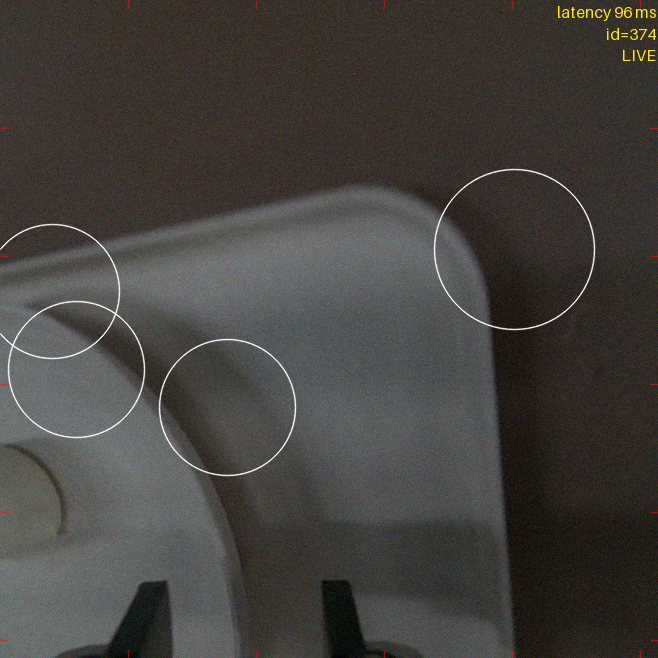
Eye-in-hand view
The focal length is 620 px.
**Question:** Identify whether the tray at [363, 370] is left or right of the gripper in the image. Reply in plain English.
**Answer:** Relative to the gripper, the tray at [363, 370] is on the right.

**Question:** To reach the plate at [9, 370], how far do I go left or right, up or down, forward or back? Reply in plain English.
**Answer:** Using the gripper's own axes, the move from the fingertips to the plate at [9, 370] is 3.7 inches left, 2.3 inches up and 3.2 inches forward.

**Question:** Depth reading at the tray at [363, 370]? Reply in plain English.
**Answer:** The image puts the tray at [363, 370] at a depth of 6.8 inches.

